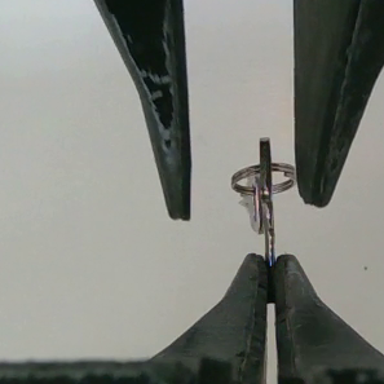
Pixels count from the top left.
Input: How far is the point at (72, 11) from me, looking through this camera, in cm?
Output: Approximately 46.5 centimeters.
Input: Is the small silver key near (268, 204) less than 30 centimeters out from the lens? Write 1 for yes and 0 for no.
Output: 1
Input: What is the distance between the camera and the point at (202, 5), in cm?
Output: Approximately 46.7 centimeters.
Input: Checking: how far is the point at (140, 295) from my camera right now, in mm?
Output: Approximately 384 millimeters.
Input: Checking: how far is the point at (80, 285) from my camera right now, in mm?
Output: Approximately 387 millimeters.
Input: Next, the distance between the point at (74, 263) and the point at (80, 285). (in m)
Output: Approximately 0.016 meters.
